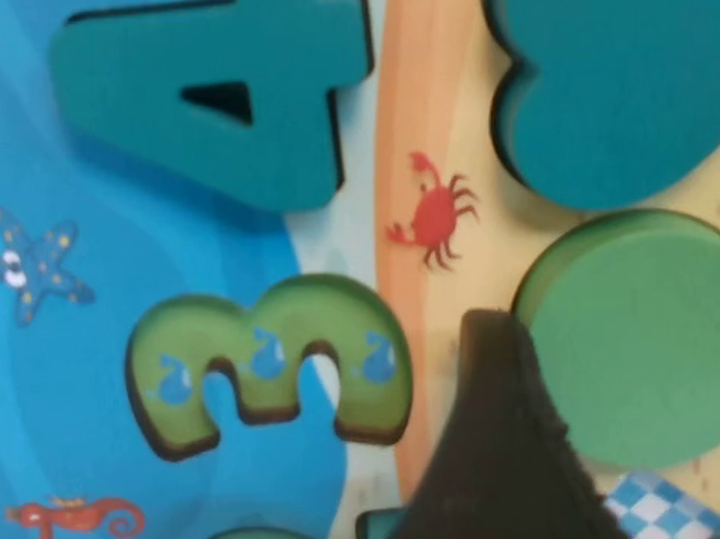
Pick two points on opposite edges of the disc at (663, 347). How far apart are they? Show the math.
True size ≈ 3.4 cm
Opposite edges: (604, 215), (710, 450)
Size in the image = √((710 - 604)² + (450 - 215)²) = 258 px
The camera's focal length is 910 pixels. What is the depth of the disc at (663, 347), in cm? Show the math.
Depth = focal length × true size / size in the image = 910 × 3.4 / 258 = 12.0 cm
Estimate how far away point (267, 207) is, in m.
0.112
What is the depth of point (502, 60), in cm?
11.2
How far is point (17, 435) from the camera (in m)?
0.129
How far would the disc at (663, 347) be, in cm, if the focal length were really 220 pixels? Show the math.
Depth = focal length × true size / size in the image = 220 × 3.4 / 258 = 2.9 cm
